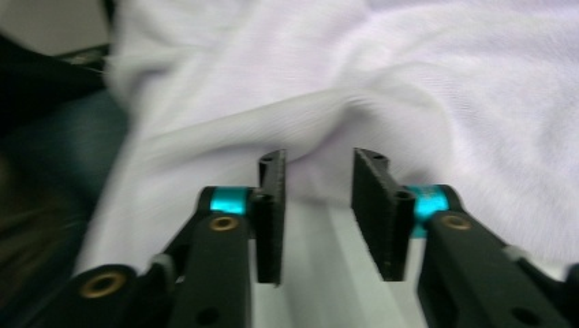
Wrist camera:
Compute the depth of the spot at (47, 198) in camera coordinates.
It's roughly 0.273 m from the lens.
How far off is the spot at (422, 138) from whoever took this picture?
That's 0.129 m.
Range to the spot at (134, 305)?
I'd say 0.053 m.
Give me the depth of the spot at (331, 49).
Around 0.184 m.
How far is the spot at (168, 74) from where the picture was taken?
0.197 m.
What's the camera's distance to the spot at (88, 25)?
Around 1.301 m.
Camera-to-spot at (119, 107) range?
About 0.306 m.
